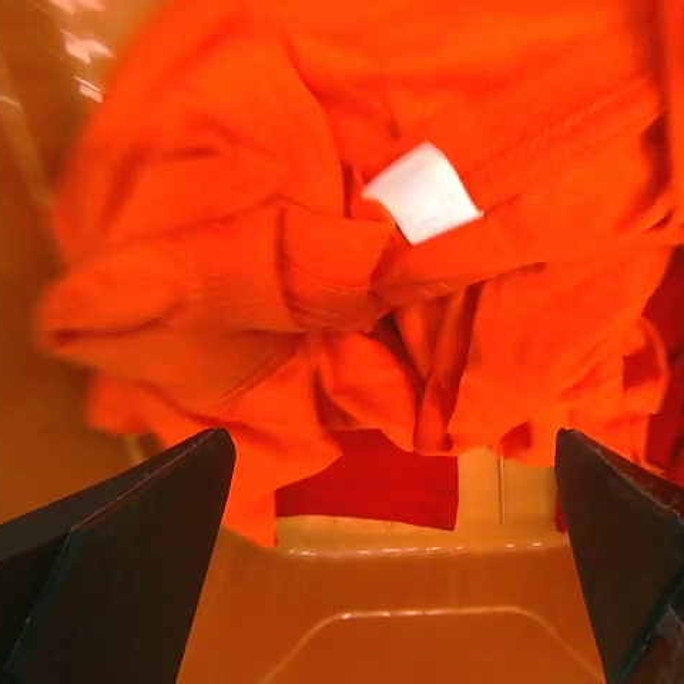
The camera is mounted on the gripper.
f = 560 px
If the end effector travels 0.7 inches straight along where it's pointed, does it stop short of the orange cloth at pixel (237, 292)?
Yes.

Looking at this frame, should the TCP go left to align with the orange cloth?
Yes.

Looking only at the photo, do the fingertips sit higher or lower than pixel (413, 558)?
Higher.

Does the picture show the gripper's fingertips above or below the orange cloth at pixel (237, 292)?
Below.

